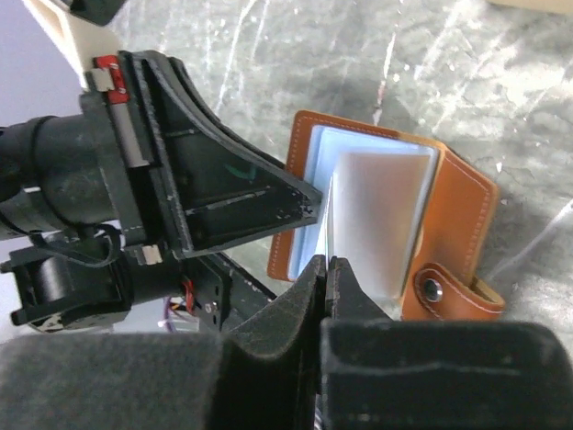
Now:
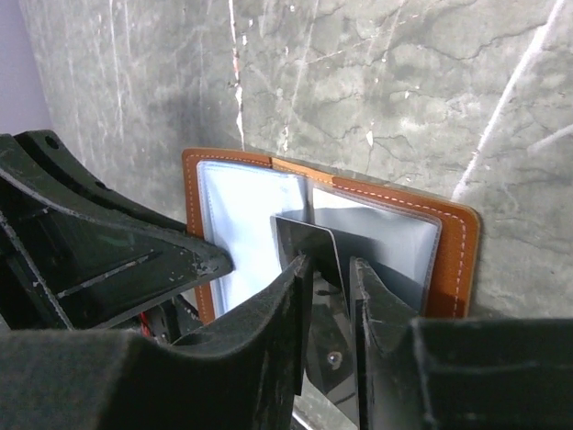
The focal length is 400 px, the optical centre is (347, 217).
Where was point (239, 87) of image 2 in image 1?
[379, 110]
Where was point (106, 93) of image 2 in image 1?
[204, 83]
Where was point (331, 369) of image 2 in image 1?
hidden
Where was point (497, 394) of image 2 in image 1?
on the gripper
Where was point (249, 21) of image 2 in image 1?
[405, 66]
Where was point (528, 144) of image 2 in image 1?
out of view
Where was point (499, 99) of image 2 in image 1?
out of view
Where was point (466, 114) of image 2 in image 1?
out of view
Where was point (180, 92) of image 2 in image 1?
[307, 101]
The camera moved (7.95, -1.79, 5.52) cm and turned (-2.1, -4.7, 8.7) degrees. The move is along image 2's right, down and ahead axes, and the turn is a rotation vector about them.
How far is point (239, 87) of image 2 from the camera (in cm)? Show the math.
Same point in image 1: (379, 110)
Lens distortion: small
Without the rotation = (379, 110) rotated by (2.1, 4.7, -8.7) degrees = (395, 87)
Shift in x = 395 - 239 = 156 px
Pixels from centre = 395 - 347 = 48 px
Depth = (focal length · move right - pixels from centre · move ahead) / shift = (400 · 7.95 - 48 · 5.52) / 156 = (3180 - 264.96) / 156 = 2915.04 / 156 = 18.7 cm
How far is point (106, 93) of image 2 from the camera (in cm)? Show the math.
Same point in image 1: (204, 83)
Lens distortion: small
Without the rotation = (204, 83) rotated by (2.1, 4.7, -8.7) degrees = (219, 91)
Shift in x = 219 - 106 = 113 px
Pixels from centre = 219 - 347 = -128 px
Depth = (focal length · move right - pixels from centre · move ahead) / shift = (400 · 7.95 - (-128) · 5.52) / 113 = (3180 - (-706.56)) / 113 = 3886.56 / 113 = 34.4 cm
